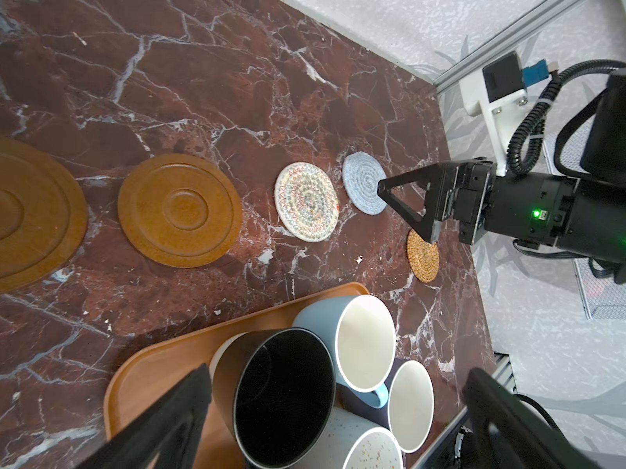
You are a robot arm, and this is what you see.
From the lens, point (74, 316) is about 9.0 inches away.
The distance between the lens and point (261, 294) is 12.4 inches.
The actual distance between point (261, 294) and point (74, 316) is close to 6.1 inches.
